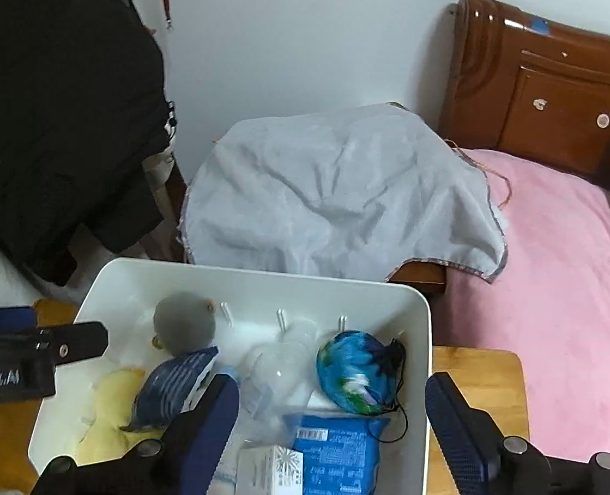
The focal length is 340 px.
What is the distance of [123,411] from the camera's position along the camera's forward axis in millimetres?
229

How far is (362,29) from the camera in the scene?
0.664 metres

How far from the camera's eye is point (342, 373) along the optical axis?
260 millimetres

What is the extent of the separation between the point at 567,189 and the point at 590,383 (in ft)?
1.566

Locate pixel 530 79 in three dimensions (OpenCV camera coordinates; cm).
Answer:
(47.9, -39.6, 55.5)

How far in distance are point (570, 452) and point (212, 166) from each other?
759mm

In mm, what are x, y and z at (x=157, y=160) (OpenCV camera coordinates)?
(-295, -180, 613)

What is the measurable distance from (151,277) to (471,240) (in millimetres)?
473

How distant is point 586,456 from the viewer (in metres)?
0.272

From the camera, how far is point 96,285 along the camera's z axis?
0.930 feet

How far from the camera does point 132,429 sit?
0.680 feet

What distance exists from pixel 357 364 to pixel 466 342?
28.4 centimetres

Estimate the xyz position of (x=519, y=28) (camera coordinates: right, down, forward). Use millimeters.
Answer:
(429, -487, 491)

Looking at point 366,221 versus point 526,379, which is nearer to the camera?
point 526,379

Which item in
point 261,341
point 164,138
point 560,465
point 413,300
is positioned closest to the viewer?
point 560,465

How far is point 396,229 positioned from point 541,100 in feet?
1.653

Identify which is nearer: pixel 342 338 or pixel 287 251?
pixel 342 338

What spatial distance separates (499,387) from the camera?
269mm

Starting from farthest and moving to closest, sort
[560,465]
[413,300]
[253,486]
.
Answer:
1. [413,300]
2. [253,486]
3. [560,465]

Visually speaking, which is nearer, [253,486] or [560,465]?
[560,465]

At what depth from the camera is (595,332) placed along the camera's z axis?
15.50 inches

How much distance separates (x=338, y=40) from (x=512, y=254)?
0.609 m

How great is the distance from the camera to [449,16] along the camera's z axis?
591 mm
